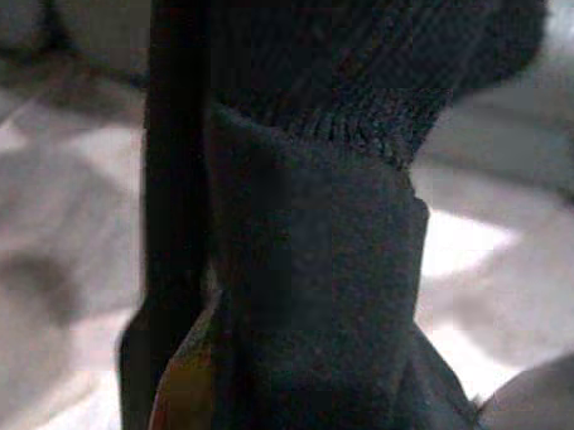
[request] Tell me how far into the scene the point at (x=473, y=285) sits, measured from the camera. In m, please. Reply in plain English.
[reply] Measured from the camera, the point at (x=473, y=285) is 0.973 meters away.
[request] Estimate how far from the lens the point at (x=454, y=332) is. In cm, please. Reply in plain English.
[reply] The distance from the camera to the point at (x=454, y=332) is 91.3 centimeters.
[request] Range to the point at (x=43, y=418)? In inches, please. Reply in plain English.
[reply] The point at (x=43, y=418) appears at a camera distance of 28.9 inches.
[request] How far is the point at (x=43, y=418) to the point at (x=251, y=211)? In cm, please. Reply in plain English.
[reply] The vector from the point at (x=43, y=418) to the point at (x=251, y=211) has a length of 82.6 centimeters.
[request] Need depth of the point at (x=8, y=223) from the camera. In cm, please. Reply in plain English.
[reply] In camera coordinates, the point at (x=8, y=223) has a depth of 91.3 centimeters.
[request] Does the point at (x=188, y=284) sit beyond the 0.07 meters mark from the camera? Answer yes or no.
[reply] Yes
